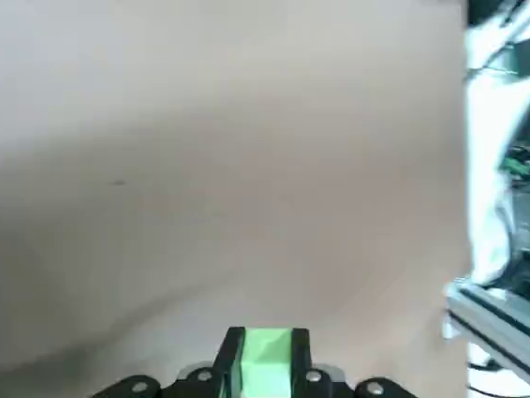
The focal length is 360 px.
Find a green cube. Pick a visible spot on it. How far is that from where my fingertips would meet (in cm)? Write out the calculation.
Where the fingertips would meet: at (269, 347), depth ≈ 15.6 cm
Green cube: at (265, 363), depth ≈ 13.0 cm
Ahead = object depth - fingertip depth = 13.0 - 15.6 = -2.6 cm
Right of the fingertips ≈ 0.0 cm
Down from the fingertips ≈ -0.3 cm
Total distance = sqrt(ahead^2 + right^2 + down^2) = sqrt((-2.6)^2 + 0.0^2 + (-0.3)^2) = 2.6 cm
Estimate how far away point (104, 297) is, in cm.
26.2
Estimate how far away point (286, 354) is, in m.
0.134
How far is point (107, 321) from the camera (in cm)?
26.8
